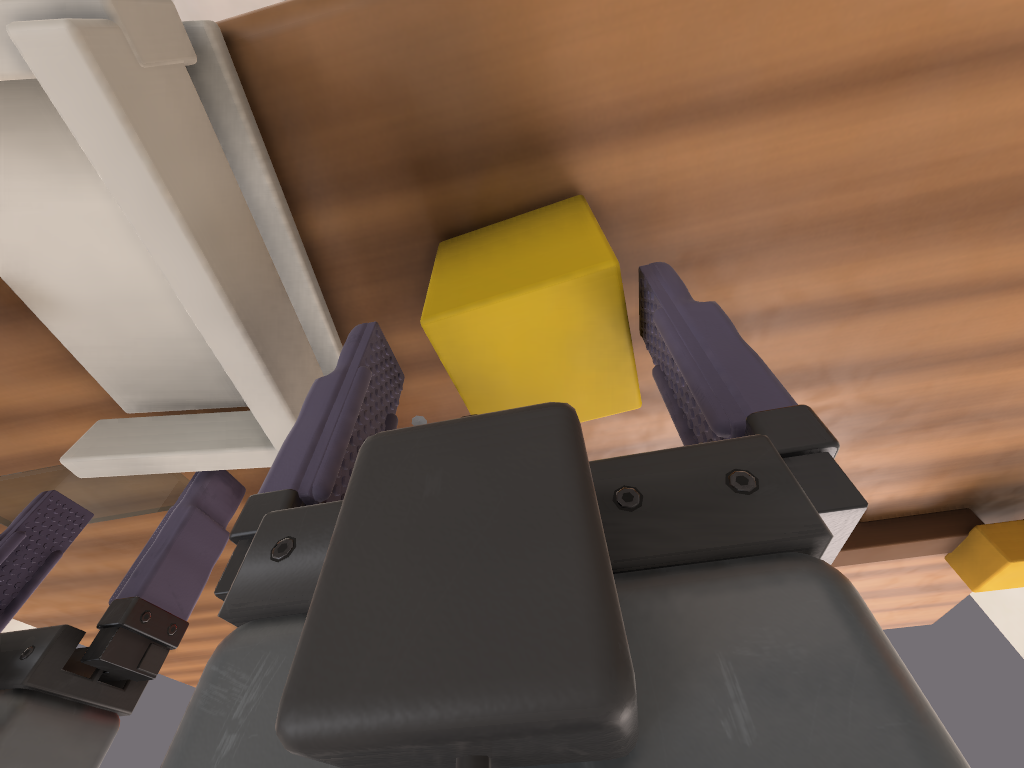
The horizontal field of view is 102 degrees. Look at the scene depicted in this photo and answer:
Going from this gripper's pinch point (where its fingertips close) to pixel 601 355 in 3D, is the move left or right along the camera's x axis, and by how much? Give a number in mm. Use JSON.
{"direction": "right", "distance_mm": 31}

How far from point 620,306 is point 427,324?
62 millimetres

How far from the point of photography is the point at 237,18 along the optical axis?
0.14 m

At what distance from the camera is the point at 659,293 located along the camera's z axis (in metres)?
0.13

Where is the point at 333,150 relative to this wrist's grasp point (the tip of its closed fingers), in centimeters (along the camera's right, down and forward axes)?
(-6.7, -6.7, 0.1)

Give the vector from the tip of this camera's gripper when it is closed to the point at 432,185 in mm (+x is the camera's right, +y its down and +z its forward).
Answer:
(-32, -58, 10)

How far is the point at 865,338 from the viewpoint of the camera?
22.5 centimetres

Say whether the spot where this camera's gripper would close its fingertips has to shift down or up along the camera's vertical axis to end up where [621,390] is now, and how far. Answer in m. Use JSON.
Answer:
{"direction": "down", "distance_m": 0.024}

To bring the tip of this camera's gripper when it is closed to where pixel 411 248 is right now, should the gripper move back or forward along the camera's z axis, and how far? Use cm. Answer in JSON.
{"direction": "forward", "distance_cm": 2.7}

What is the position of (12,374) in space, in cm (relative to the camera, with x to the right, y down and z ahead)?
(-26.5, -0.5, 22.1)

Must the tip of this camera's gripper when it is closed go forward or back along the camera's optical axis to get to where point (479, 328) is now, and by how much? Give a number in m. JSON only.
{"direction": "back", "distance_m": 0.021}

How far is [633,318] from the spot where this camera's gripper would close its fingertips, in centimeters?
8.4

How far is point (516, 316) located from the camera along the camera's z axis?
0.13 metres

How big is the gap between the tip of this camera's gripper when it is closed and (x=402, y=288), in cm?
6.9

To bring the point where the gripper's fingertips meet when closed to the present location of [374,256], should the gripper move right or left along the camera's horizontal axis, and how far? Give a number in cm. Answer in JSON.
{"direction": "left", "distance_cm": 6.1}

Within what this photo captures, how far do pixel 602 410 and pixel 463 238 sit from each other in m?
0.09

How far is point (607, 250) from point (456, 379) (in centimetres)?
6.7

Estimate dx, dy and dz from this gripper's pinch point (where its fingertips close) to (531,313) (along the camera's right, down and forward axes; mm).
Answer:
(7, -1, -24)

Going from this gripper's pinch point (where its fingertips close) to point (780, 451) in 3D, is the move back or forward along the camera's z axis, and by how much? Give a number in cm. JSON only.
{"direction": "back", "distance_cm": 7.9}

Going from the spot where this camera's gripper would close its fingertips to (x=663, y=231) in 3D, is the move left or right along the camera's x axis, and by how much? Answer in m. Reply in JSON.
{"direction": "right", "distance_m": 0.067}
